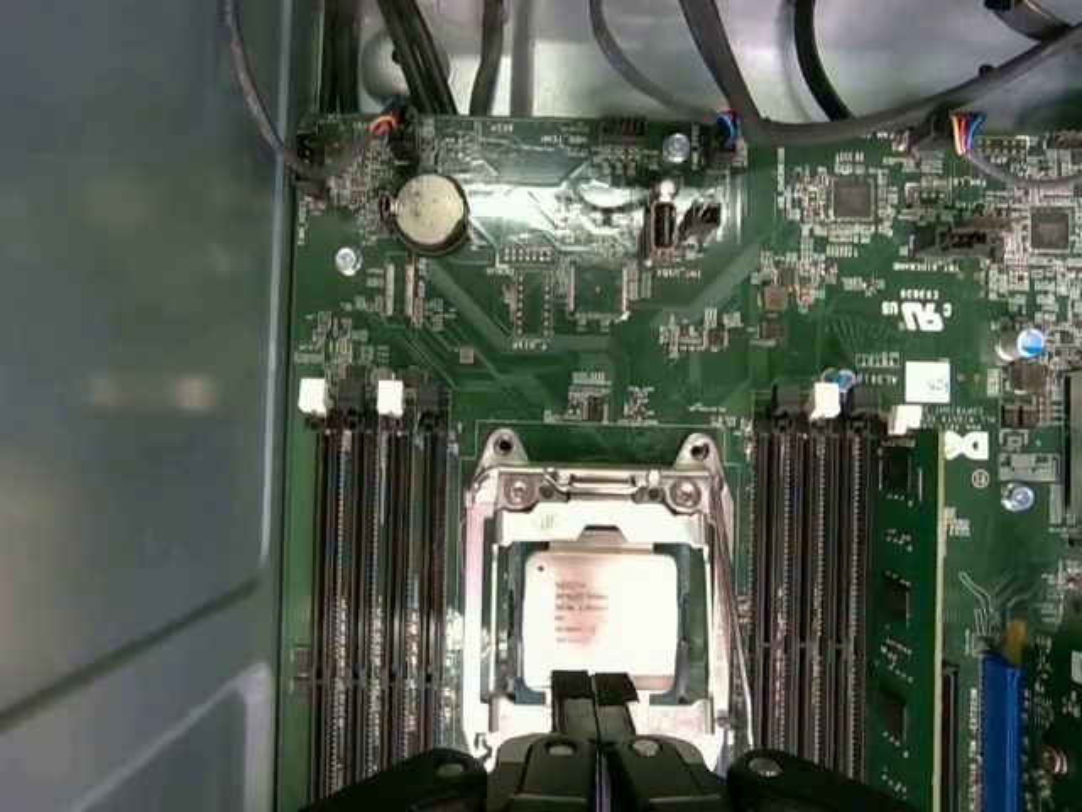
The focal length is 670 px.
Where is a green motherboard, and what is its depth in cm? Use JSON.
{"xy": [636, 291], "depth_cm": 19.3}
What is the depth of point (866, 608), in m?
0.187
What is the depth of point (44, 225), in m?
0.101
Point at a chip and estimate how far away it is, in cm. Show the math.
Location: (1050, 224)
Endpoints: (1050, 208), (1050, 251)
Size in the image = 251 − 208 = 43 px
True size ≈ 1.2 cm
Distance from the camera = focal length × true size / size in the image = 670 × 1.2 / 43 = 18.7 cm
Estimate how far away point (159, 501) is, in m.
0.134
